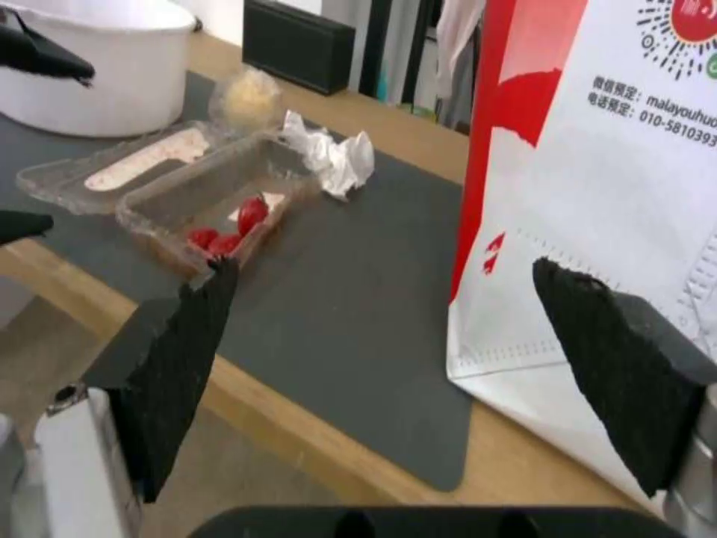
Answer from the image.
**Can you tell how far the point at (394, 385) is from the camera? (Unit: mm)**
About 256 millimetres.

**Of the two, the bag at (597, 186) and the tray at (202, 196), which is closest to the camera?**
Going with the bag.

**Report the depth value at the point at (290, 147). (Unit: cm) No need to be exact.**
43 centimetres from the camera.

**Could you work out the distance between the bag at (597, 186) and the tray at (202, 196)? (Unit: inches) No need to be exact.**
Best guess: 12 inches.

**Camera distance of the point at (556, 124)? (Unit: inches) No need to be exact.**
The camera is 8 inches from the point at (556, 124).

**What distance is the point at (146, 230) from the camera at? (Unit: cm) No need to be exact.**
Close to 27 centimetres.

